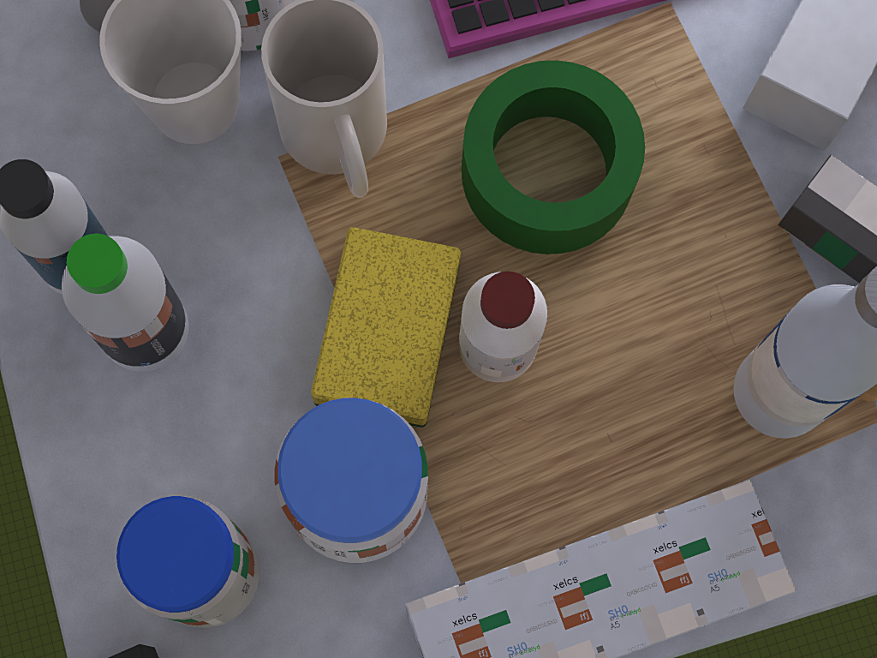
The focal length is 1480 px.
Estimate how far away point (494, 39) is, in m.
0.971
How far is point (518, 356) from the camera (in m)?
0.865
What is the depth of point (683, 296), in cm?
94.2
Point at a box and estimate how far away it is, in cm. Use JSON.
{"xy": [614, 587], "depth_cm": 82.9}
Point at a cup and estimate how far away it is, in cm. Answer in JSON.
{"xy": [176, 62], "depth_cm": 96.9}
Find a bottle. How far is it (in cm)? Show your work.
Pixel: (124, 302)
Opposite edges: (87, 332), (161, 269)
Size in pixels = √((161 − 87)² + (332 − 269)²) = 97 px
True size ≈ 5.4 cm
Depth = focal length × true size / size in pixels = 1480 × 5.4 / 97 = 82.4 cm
